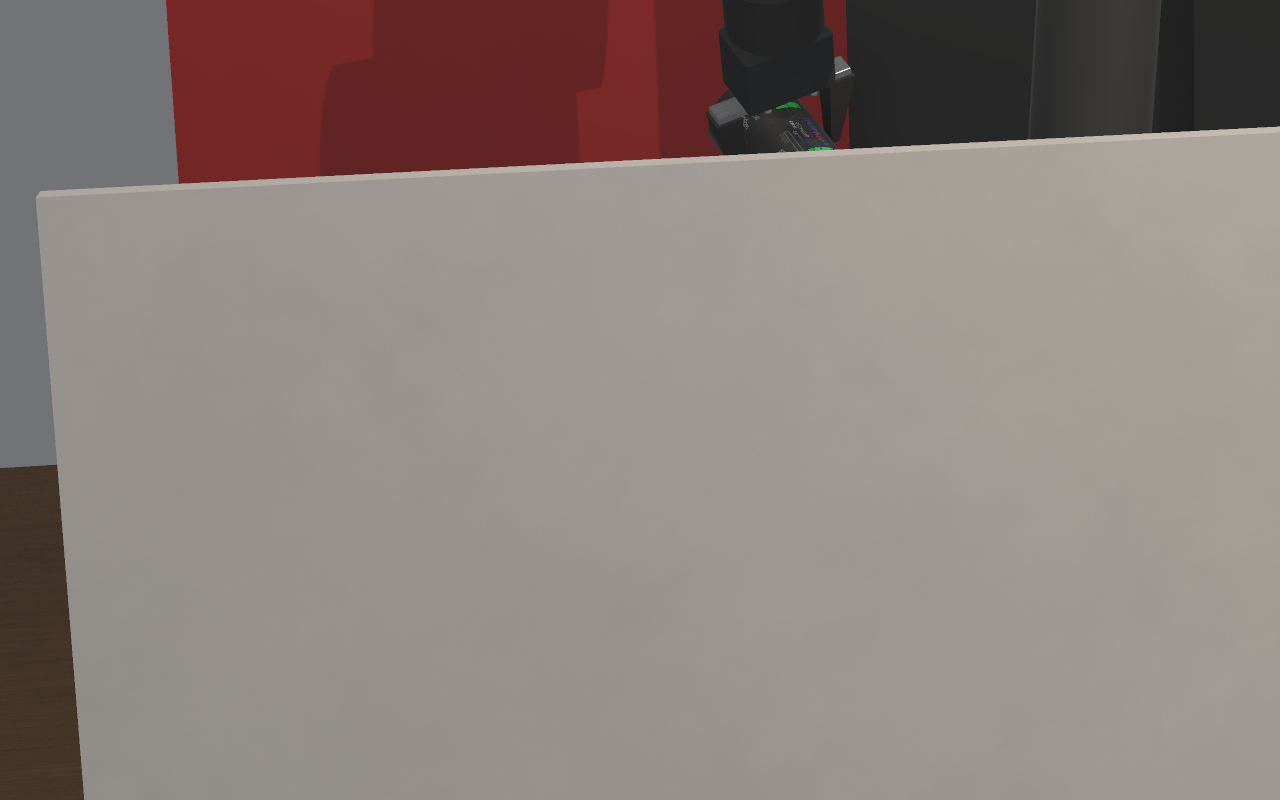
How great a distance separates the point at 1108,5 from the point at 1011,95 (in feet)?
1.122

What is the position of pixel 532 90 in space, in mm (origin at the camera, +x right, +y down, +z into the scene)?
(-80, -230, 2189)

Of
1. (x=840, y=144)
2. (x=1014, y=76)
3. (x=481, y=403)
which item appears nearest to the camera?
(x=481, y=403)

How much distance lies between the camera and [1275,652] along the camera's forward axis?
1227 millimetres

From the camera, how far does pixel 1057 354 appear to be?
46.93 inches

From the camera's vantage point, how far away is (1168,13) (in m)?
1.930

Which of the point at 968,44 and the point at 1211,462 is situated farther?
the point at 968,44

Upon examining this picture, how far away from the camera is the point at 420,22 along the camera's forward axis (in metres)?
2.170

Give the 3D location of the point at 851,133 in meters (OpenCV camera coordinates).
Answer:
(0.144, -0.181, 2.001)

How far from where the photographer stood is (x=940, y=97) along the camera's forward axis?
6.497 feet

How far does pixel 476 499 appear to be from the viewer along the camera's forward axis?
3.863 ft

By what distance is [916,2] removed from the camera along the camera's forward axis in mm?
1971

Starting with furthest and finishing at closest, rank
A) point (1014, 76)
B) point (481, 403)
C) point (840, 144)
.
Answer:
point (840, 144) → point (1014, 76) → point (481, 403)

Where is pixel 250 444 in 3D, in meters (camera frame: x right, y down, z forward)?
(-0.154, 0.018, 1.163)

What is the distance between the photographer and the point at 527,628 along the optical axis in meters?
1.190

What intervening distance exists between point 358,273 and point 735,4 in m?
0.763

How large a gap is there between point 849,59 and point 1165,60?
212mm

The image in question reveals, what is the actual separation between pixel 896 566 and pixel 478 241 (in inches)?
8.57

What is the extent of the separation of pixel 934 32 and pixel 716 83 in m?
0.270

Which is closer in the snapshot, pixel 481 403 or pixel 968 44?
pixel 481 403

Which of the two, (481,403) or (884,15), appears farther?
(884,15)

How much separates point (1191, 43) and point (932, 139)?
0.602 feet

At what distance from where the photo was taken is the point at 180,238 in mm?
1144
